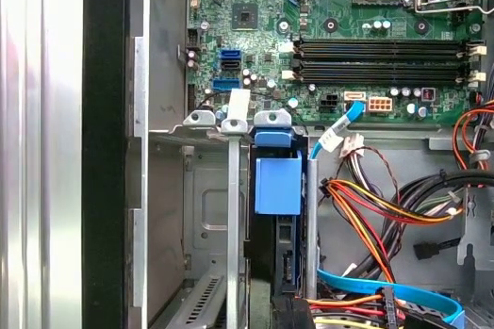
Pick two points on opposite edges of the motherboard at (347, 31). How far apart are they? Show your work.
True size: about 24.1 cm
Edge pixels: (188, 30), (481, 32)
Size in pixels = sqrt((481 - 188)^2 + (32 - 30)^2) = 293 px
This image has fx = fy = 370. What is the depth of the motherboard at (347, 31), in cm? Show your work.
Distance = focal length * true size / size in pixels = 370 * 24.1 / 293 = 30.4 cm
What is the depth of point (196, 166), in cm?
33.0
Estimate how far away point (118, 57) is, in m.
0.158
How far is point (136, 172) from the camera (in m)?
0.165
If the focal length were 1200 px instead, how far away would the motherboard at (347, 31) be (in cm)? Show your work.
Distance = focal length * true size / size in pixels = 1200 * 24.1 / 293 = 98.7 cm
